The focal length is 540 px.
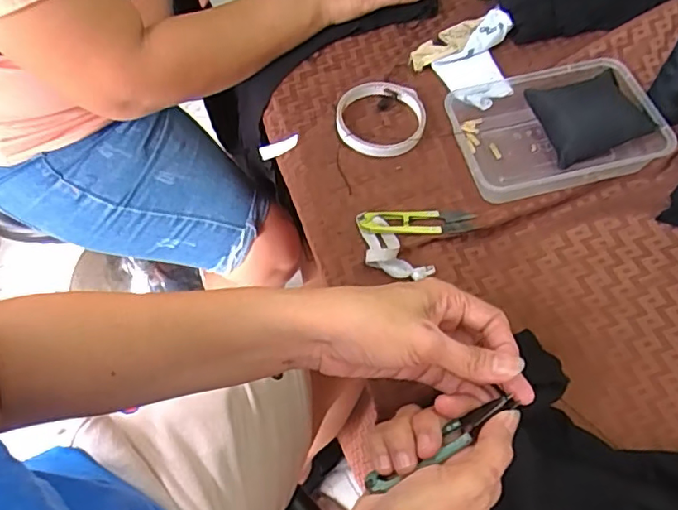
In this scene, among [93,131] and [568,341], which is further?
[93,131]

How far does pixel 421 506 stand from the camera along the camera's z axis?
27.1 cm

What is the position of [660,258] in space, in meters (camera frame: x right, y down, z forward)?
(0.273, 0.003, 0.462)

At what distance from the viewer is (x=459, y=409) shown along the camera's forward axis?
0.332 m

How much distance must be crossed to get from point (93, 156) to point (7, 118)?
0.095 m

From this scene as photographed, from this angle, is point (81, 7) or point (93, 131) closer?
point (81, 7)

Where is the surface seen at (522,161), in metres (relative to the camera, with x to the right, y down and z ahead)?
(0.168, -0.085, 0.498)

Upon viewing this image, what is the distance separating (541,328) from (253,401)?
0.894 feet

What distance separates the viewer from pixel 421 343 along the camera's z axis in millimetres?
307

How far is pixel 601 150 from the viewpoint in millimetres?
485

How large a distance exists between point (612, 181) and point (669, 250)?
7.8 centimetres

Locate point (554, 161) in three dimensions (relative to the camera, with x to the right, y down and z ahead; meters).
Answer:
(0.197, -0.085, 0.497)

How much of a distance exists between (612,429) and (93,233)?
0.606m

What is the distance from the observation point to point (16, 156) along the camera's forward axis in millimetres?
643

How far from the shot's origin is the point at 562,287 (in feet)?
1.497

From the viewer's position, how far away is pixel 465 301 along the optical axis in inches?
13.44

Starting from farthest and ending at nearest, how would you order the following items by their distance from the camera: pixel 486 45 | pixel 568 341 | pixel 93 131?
pixel 93 131, pixel 486 45, pixel 568 341

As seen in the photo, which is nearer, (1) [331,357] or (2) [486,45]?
(1) [331,357]

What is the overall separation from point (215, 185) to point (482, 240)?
1.239ft

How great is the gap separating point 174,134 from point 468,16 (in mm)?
382

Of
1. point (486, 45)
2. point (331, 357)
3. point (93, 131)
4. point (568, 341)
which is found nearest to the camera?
point (331, 357)

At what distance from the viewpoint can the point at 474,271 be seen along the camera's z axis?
464mm

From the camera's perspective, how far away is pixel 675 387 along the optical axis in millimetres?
414
